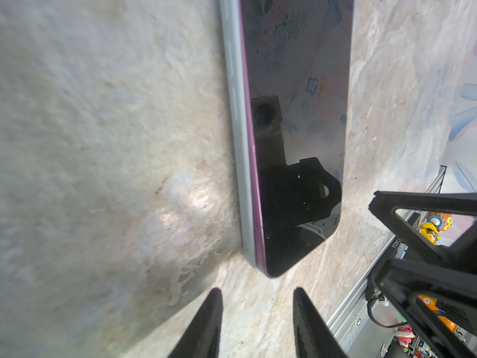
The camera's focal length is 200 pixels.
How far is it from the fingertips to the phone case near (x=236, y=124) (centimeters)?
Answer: approximately 7.5 centimetres
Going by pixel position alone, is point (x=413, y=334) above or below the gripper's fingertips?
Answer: below
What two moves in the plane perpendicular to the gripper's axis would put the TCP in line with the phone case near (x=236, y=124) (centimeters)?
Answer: 0.8 centimetres left, 7.1 centimetres up
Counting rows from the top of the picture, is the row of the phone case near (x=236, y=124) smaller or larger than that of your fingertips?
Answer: smaller
